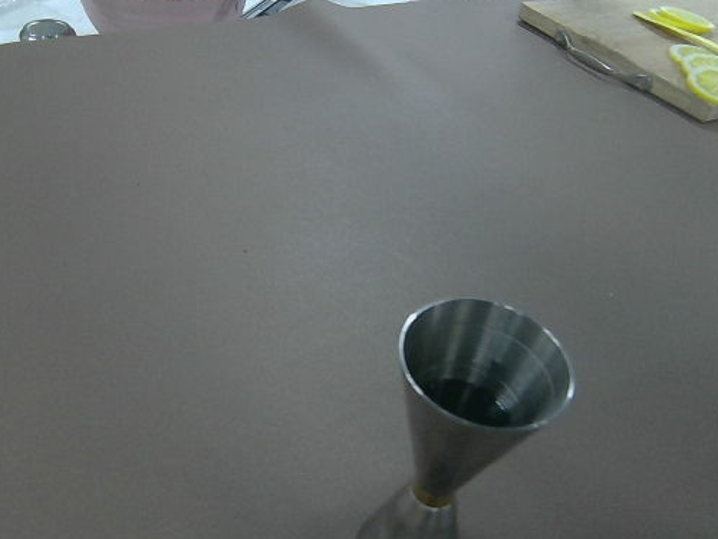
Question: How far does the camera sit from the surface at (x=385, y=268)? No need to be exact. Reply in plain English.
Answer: It's 39 cm away.

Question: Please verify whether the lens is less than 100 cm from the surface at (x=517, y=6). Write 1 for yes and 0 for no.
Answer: 1

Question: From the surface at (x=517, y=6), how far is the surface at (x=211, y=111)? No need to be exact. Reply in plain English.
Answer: 42 cm

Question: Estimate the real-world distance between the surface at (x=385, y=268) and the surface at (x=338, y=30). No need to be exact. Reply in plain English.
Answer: Roughly 34 cm.

